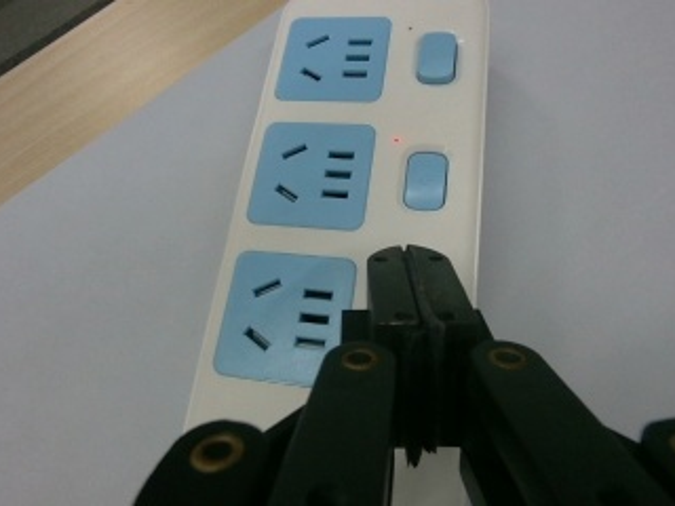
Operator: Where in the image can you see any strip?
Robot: <342, 159>
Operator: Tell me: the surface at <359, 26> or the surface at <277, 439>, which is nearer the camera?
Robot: surface at <277, 439>
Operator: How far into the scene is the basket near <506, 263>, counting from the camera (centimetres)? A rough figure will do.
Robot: Not in view
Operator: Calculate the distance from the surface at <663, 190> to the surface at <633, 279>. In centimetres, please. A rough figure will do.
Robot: 3
